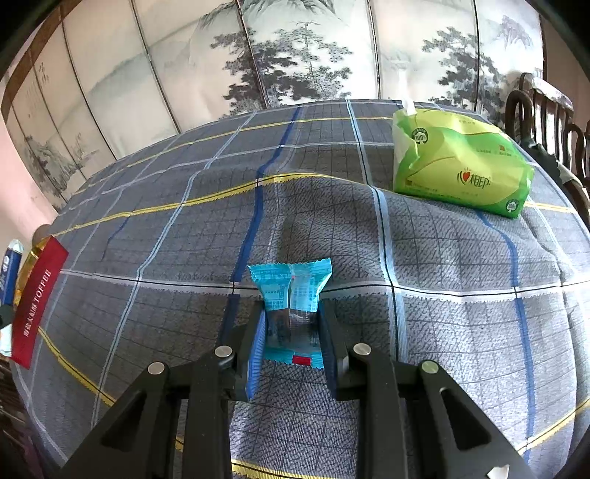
Operator: Could you estimate how far point (x=393, y=274) is from the camera?
Robot: 5.2 inches
Operator: Point (x=236, y=285) nearer to the lens than point (x=171, y=122)? Write 1 for yes and 0 for no.
Robot: 1
Operator: i need the depth for point (x=309, y=347)
Robot: 4.1 inches
Operator: How far is point (x=457, y=200) from me, looking through this camera?
Robot: 6.0 inches
Operator: How far into the scene is point (x=438, y=315), counting from the camera?
Robot: 4.3 inches
Operator: Roughly how far is point (x=457, y=200) from point (x=236, y=285) in the actual scene?
Robot: 7.5 inches
